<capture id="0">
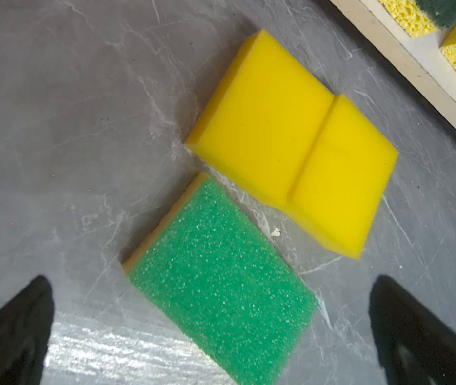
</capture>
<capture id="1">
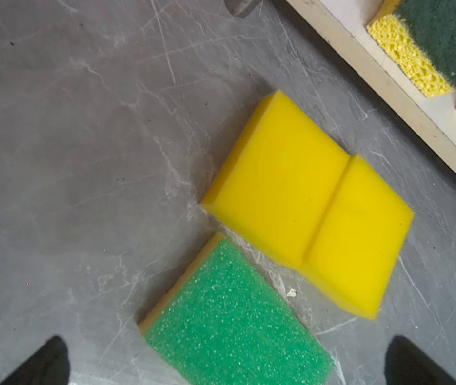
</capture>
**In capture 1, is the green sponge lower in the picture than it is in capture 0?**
Yes.

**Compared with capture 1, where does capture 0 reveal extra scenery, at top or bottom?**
Bottom.

